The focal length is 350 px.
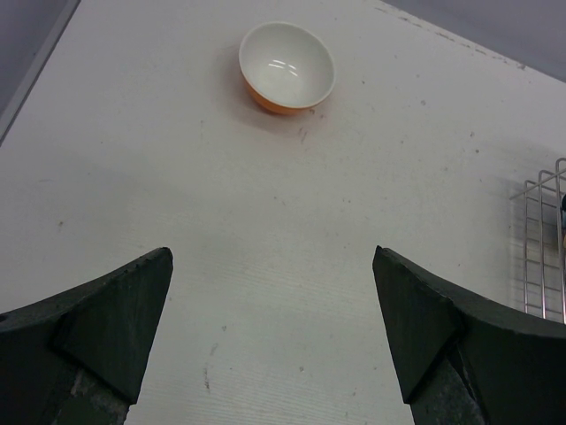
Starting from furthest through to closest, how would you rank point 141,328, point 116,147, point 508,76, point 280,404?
point 508,76 → point 116,147 → point 280,404 → point 141,328

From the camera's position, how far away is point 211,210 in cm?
38.2

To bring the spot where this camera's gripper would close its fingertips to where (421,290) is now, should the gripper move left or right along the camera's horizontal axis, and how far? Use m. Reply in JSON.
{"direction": "right", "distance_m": 0.045}

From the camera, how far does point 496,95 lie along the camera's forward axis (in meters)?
0.553

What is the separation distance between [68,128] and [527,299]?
23.72 inches

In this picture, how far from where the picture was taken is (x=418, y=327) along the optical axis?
0.098 m

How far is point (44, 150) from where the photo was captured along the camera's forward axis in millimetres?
354

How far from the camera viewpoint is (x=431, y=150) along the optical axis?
1.597 feet

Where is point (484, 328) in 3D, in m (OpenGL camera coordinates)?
(0.038, -0.022, -0.066)

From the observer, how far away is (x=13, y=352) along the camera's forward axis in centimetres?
6.5

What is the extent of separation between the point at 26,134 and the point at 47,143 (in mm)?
22

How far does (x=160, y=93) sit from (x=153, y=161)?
87 millimetres

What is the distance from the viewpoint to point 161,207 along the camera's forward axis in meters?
0.369

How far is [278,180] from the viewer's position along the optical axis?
41.3 centimetres

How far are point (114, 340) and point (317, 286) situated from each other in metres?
0.304

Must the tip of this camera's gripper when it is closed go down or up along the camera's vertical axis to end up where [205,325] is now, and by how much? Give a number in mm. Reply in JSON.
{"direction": "down", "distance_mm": 87}

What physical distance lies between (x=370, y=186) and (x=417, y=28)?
29.8 centimetres

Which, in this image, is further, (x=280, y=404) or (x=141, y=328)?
(x=280, y=404)

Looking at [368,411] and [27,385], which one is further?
[368,411]

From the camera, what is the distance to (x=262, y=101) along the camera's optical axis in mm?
395

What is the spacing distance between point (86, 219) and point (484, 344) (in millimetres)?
372

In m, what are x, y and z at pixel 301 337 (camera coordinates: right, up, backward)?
(0.013, -0.132, -0.371)

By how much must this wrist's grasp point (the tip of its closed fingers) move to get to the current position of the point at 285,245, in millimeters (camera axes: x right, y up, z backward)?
(4, -10, -245)

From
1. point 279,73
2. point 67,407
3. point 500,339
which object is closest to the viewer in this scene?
point 500,339

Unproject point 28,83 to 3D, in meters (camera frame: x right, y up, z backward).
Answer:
(-0.283, 0.143, -0.371)

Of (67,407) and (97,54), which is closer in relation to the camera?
(67,407)

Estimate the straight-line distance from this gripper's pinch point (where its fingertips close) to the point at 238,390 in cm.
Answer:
24.8
